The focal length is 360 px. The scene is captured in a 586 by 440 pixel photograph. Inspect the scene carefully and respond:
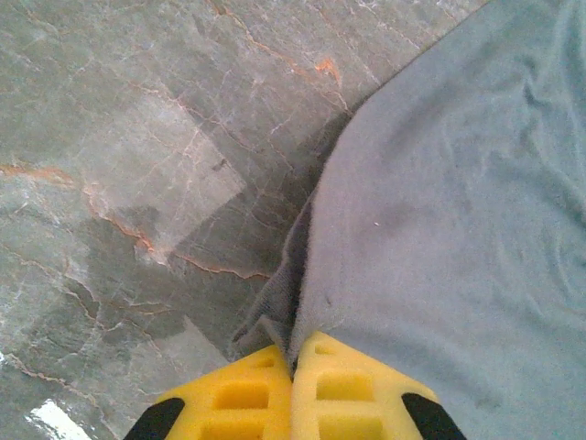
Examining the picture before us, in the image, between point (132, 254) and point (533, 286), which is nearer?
point (132, 254)

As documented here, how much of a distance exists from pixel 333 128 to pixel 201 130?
3.20 inches

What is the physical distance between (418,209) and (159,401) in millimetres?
217

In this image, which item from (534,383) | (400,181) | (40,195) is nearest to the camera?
(40,195)

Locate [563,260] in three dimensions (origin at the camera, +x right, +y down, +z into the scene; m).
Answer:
(0.231, 0.033, 0.299)

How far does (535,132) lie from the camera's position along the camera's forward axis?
28.6 centimetres

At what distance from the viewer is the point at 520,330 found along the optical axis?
282mm

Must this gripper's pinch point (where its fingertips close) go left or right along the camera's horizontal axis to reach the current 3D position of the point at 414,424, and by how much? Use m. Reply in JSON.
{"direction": "right", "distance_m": 0.018}

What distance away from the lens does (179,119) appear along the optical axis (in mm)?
184

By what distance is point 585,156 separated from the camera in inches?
12.22

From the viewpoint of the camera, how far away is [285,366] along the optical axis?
77 mm

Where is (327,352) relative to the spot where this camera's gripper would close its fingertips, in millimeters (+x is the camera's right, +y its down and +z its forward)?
(8, -5, -11)

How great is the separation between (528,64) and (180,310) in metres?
0.320

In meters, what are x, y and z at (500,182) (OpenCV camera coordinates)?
(0.162, -0.029, 0.274)

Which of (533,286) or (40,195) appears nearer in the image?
(40,195)

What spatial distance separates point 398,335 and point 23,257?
20.9cm

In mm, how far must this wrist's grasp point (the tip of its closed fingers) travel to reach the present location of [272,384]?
24

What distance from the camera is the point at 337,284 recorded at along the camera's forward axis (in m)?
0.214

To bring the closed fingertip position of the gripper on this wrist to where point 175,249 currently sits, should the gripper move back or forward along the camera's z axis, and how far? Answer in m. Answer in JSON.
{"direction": "forward", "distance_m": 0.088}

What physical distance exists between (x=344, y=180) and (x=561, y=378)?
0.259 metres

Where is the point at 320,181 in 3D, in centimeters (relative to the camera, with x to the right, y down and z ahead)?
(1.9, -2.3, 21.4)

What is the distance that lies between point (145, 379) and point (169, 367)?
12mm

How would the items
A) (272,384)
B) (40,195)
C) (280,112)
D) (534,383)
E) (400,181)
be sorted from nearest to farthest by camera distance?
(272,384)
(40,195)
(280,112)
(400,181)
(534,383)

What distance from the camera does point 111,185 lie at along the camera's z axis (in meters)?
0.170

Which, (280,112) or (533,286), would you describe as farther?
(533,286)

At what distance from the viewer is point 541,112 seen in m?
0.290

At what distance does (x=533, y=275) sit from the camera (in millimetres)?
288
